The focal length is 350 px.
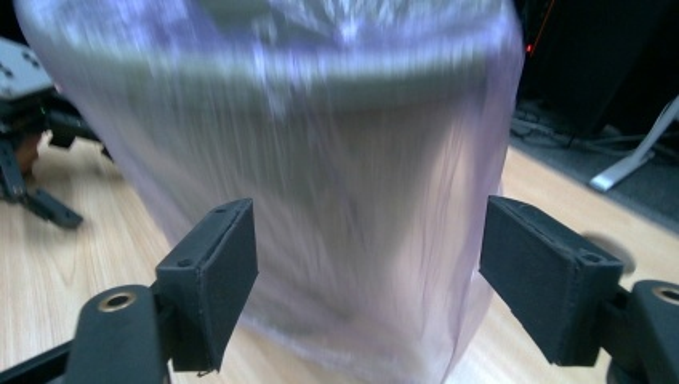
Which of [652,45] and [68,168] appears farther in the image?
[652,45]

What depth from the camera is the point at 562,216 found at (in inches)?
13.85

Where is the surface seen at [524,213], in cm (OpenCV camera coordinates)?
(4.5, 0.5, 8.5)

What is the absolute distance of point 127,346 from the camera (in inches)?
1.99

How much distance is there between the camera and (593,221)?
1.145 ft

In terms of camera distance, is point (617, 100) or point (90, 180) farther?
point (617, 100)

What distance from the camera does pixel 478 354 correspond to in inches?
9.46

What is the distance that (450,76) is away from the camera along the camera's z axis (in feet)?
0.363

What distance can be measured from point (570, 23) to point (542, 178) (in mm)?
1570

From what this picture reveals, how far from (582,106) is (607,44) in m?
0.257

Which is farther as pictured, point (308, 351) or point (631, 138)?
point (631, 138)

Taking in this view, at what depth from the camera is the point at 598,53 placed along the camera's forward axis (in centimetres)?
140.5

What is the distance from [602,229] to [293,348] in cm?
31.7

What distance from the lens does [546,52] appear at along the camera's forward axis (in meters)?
1.707

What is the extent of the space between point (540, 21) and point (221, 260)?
2.074 meters

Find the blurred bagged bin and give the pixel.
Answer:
(319, 152)

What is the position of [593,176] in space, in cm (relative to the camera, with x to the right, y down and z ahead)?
(109.9, -6.6, 149.2)

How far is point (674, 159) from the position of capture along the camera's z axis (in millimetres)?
1576
